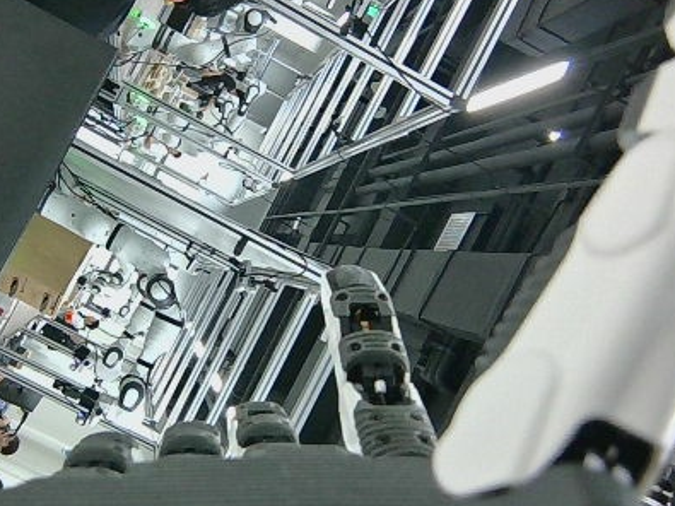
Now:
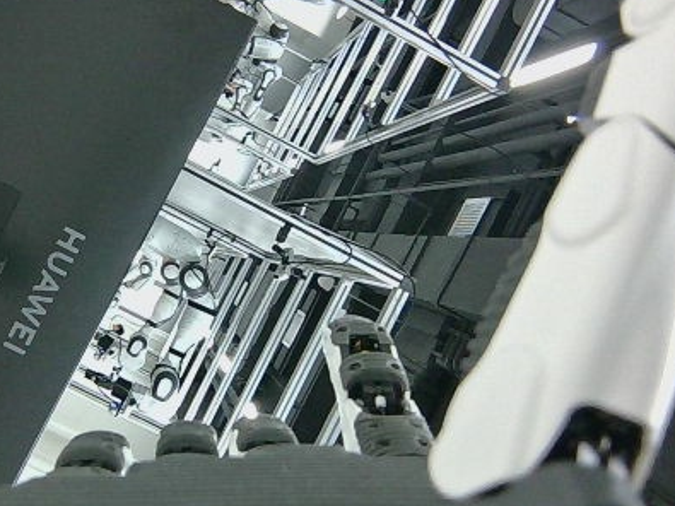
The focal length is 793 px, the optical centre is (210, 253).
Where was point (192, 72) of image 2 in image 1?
[57, 96]
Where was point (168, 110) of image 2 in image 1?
[34, 131]
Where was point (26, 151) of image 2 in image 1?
out of view
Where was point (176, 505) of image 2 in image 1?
on the gripper
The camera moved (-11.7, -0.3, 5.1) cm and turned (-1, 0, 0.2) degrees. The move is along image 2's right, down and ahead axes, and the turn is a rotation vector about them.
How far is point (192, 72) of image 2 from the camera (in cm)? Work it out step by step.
Same point in image 1: (57, 96)
Lens distortion: small
Without the rotation = (57, 96) rotated by (1, 0, -0.2) degrees = (56, 82)
Disparity in x = 56 - 192 = -136 px
Pixels from centre = 56 - 210 = -154 px
Depth = (focal length · move right - pixels from centre · move ahead) / disparity = (793 · (-11.7) - (-154) · 5.1) / (-136) = (-9278.1 - (-785.4)) / (-136) = -8492.7 / (-136) = 62.4 cm
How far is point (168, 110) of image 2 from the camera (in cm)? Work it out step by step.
Same point in image 1: (34, 131)
Lens distortion: small
Without the rotation = (34, 131) rotated by (1, 0, -0.2) degrees = (33, 117)
Disparity in x = 33 - 168 = -135 px
Pixels from centre = 33 - 210 = -177 px
Depth = (focal length · move right - pixels from centre · move ahead) / disparity = (793 · (-11.7) - (-177) · 5.1) / (-135) = (-9278.1 - (-902.7)) / (-135) = -8375.4 / (-135) = 62.0 cm
